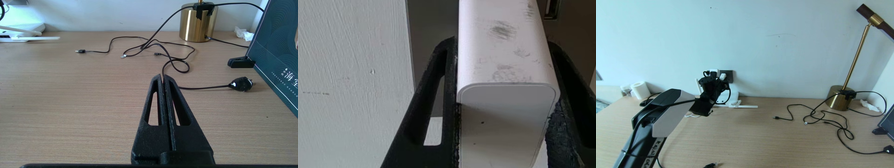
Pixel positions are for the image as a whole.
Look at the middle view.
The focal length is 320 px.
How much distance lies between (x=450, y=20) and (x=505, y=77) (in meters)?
0.050

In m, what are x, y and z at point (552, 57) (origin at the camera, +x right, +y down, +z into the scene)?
(0.038, -0.009, 0.112)

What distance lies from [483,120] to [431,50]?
0.165ft

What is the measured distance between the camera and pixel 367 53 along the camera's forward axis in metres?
0.153

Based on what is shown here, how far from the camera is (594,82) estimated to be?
16.3cm

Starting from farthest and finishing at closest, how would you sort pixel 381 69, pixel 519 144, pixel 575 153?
1. pixel 381 69
2. pixel 519 144
3. pixel 575 153

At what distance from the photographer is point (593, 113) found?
9.0 centimetres

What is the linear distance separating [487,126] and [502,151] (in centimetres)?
1.6

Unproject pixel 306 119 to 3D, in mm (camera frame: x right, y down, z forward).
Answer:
(-74, 19, 179)

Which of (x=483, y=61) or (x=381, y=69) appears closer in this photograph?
(x=483, y=61)

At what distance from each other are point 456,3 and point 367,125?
0.089 metres

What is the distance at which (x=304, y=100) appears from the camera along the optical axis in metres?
0.171

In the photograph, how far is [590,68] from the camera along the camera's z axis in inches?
5.92

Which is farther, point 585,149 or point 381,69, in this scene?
point 381,69

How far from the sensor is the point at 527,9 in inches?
4.55

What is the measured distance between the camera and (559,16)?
0.436ft

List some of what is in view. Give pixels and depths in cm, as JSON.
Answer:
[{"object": "adapter", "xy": [506, 88], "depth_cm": 9.4}]

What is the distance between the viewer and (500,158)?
0.389 feet
